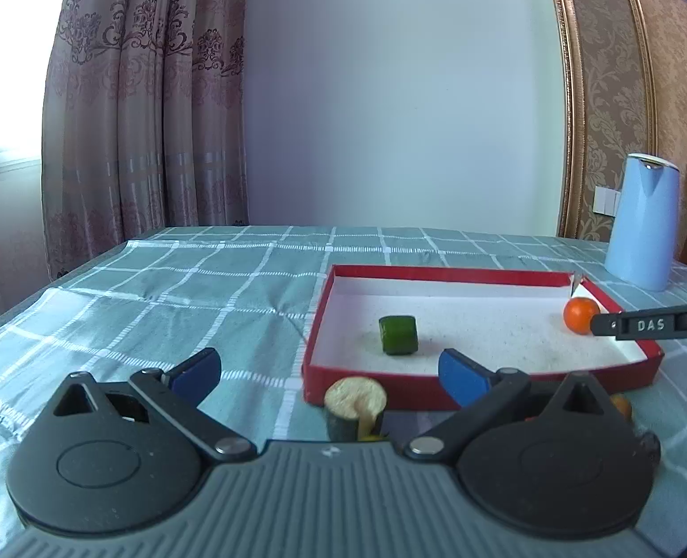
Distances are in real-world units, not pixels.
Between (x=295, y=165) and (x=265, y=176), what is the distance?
14.1 cm

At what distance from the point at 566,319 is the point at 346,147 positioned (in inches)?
40.41

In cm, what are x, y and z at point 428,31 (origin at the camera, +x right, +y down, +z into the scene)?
(31.2, -87.0, 90.4)

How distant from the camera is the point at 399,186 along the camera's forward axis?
1.146 m

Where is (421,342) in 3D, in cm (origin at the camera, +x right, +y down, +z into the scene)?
(6.8, 5.5, 28.0)

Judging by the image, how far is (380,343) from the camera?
0.922ft

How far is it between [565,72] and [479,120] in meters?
0.374

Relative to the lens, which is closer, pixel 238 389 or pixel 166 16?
pixel 238 389

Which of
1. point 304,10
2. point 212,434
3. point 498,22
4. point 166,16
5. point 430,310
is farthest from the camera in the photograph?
point 304,10

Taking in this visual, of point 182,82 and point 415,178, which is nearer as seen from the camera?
point 182,82

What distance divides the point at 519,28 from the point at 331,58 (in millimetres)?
717

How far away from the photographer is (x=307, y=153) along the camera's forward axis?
1.194 meters

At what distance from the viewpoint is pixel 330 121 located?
112.6 cm

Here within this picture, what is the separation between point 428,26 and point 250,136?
82.7 cm

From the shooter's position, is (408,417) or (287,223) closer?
(408,417)

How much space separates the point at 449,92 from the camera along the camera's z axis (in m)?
0.972

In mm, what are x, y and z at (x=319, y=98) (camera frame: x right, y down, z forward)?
(-87, -671, 1104)

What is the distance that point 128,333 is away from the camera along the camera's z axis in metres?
0.273

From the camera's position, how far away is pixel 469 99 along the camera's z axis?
0.959 meters

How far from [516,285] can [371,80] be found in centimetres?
98.9

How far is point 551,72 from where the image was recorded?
2.667 feet

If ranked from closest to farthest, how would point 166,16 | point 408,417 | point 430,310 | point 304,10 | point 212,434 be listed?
point 212,434
point 408,417
point 430,310
point 166,16
point 304,10

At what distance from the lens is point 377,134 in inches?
43.22
